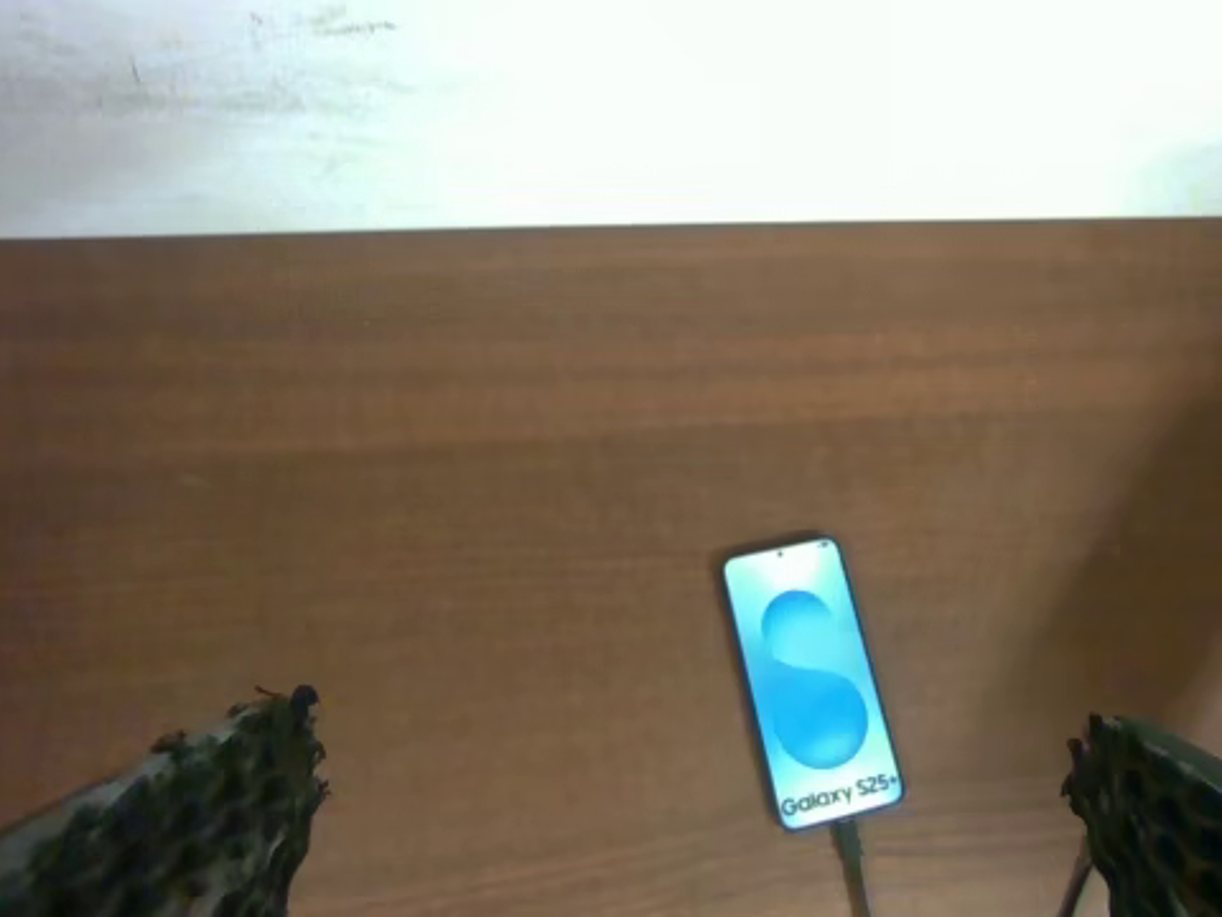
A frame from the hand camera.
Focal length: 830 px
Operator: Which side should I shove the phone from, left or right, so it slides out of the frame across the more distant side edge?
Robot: right
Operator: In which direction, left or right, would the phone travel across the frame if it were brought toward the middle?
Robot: left
